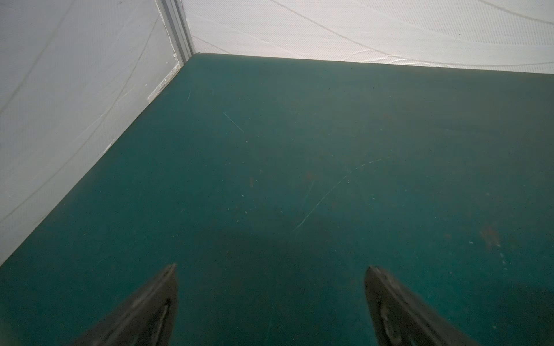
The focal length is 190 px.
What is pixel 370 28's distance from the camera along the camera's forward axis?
0.330 m

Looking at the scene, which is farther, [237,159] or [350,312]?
[237,159]

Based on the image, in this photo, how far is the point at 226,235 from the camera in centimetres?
17.1

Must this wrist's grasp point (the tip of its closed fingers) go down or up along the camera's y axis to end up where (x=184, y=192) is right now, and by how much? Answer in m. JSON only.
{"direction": "up", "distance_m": 0.028}

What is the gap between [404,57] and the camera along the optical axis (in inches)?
13.48

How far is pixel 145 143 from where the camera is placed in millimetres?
251

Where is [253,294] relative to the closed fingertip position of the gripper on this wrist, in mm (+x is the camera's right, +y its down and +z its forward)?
(-16, 37, 48)

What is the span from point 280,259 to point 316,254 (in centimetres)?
3.0

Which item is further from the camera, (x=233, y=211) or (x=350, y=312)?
(x=233, y=211)

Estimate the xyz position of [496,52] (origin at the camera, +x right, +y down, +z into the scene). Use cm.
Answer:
(35.9, -17.6, 31.2)

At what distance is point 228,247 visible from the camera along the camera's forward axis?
0.540 ft

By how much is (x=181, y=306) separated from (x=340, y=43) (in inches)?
16.52

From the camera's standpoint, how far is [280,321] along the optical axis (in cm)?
13.3

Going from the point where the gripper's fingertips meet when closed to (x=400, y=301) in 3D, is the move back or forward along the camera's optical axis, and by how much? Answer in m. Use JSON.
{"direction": "back", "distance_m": 0.025}

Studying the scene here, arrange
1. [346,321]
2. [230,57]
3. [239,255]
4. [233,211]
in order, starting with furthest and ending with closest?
[230,57]
[233,211]
[239,255]
[346,321]

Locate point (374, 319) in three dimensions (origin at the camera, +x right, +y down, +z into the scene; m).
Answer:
(0.045, 0.064, 0.088)

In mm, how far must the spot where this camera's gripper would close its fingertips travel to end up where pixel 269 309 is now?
61

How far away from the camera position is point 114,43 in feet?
0.952

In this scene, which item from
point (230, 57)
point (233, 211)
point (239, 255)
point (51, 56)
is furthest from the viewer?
point (230, 57)

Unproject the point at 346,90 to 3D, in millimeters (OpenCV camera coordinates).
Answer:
(112, -116, 304)

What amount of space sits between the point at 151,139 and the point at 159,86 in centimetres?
16.8

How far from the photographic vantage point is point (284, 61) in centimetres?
36.5

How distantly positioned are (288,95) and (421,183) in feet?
0.662

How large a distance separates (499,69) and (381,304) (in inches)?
18.23

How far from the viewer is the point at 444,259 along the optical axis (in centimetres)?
15.3

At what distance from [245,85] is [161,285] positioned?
29.7cm

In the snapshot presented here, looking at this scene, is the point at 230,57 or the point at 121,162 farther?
the point at 230,57
